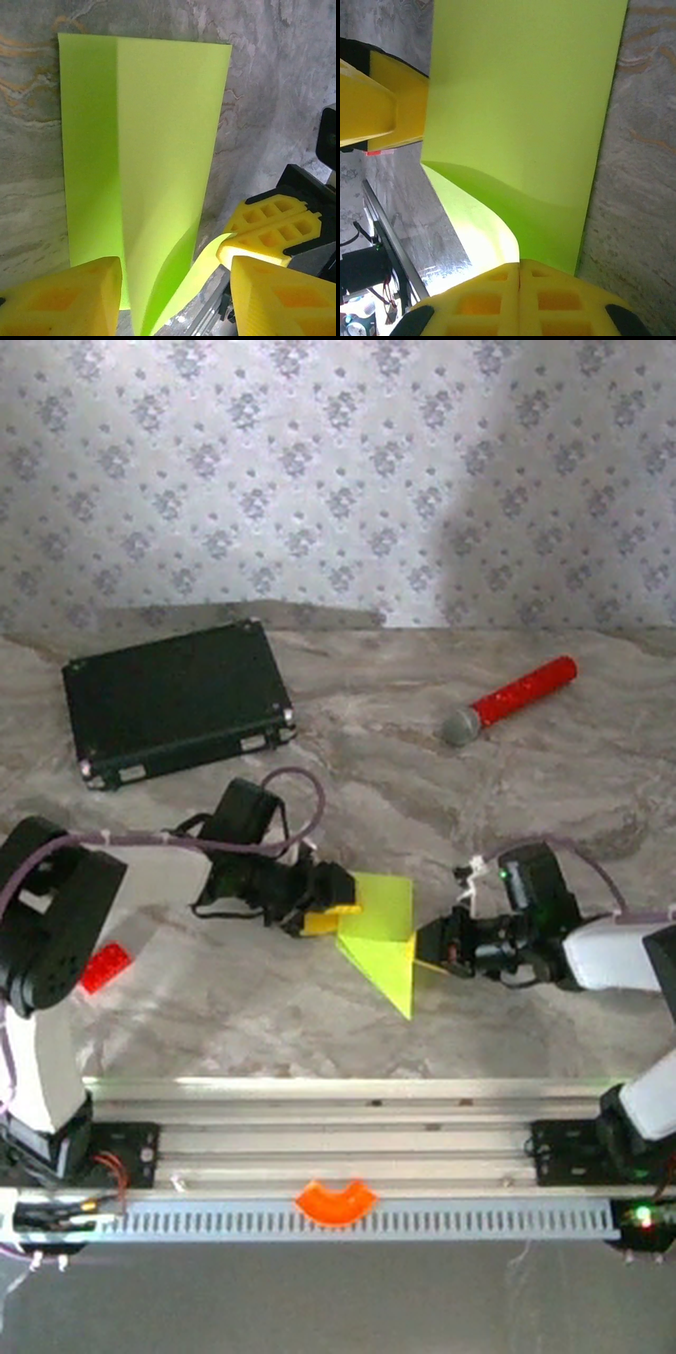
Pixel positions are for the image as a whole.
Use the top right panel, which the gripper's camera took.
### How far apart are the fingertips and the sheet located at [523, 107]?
Looks like 62mm.

